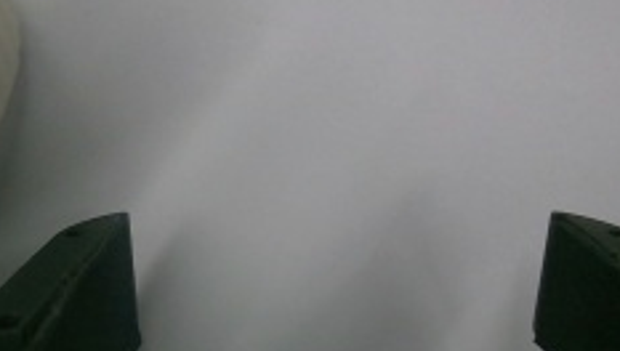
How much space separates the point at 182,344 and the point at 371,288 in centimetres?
4.0

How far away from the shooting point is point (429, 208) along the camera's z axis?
12.9cm

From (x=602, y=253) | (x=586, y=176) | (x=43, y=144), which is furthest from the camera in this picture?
(x=586, y=176)

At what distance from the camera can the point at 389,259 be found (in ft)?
0.405

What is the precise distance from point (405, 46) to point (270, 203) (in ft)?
0.174

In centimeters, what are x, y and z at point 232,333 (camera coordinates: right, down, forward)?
(-1.5, 3.1, 11.2)

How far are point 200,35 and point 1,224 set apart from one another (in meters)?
0.060

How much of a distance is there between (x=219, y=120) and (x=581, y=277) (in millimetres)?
79

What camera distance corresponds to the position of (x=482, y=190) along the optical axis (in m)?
0.133

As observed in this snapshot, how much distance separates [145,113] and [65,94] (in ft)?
0.058

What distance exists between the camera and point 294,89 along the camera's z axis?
0.134 m

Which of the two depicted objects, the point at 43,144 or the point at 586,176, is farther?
the point at 586,176

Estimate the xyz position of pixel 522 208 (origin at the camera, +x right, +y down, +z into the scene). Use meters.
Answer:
(0.048, 0.008, 0.133)

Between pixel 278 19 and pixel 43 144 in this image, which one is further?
pixel 278 19

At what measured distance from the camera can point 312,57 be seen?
0.452 feet

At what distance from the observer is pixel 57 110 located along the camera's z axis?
0.122m

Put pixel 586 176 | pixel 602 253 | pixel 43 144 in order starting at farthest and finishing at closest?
pixel 586 176, pixel 43 144, pixel 602 253

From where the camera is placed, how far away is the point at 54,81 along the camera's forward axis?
0.407 ft

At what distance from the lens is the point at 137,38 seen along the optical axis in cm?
13.1

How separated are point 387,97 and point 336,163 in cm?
2.2

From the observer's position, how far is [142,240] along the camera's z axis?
0.115 meters

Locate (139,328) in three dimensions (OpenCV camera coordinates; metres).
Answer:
(-0.033, 0.030, 0.108)
